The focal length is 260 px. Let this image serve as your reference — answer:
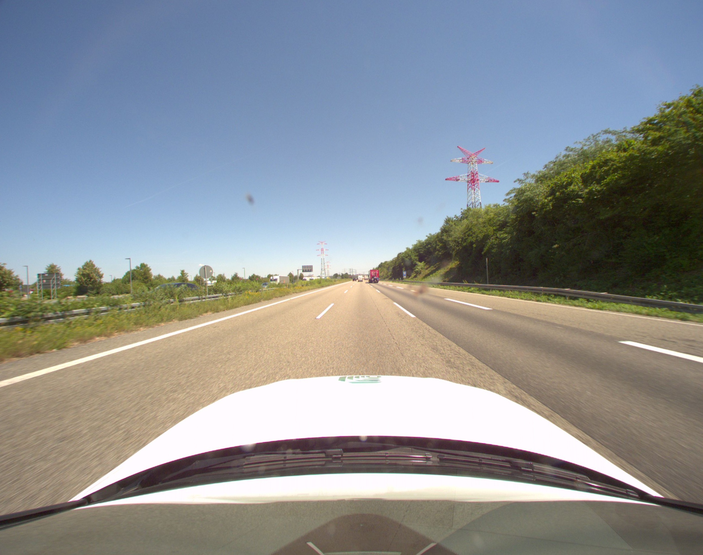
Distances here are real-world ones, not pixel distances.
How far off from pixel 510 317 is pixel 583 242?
14244 millimetres

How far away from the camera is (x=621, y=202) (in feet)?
50.3

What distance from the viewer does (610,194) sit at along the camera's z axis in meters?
16.2

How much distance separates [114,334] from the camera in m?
7.53

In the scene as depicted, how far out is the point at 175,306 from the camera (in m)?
11.0

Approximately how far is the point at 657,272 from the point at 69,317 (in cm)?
2373

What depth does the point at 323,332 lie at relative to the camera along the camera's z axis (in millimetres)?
7278

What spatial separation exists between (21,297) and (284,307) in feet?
28.5

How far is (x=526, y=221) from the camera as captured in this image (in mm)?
23011

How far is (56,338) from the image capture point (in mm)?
6067

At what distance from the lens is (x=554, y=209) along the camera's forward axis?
19.4 m

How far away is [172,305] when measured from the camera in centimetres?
1092

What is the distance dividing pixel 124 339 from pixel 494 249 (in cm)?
2866

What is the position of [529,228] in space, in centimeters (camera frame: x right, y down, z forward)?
(1496, -405, 2282)

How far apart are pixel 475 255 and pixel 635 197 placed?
1924cm

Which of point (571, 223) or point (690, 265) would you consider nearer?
point (690, 265)

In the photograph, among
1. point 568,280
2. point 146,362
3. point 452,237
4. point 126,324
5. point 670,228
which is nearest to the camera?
point 146,362

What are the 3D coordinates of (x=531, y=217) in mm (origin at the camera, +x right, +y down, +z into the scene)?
(15124, -5030, 22767)

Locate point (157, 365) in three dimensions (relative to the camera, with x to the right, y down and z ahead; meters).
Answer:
(-3.61, 1.60, 4.78)

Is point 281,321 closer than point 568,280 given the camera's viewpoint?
Yes

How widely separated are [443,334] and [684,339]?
5060mm

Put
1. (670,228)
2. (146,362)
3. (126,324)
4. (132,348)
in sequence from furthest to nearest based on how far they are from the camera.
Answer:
(670,228), (126,324), (132,348), (146,362)

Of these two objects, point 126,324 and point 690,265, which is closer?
point 126,324
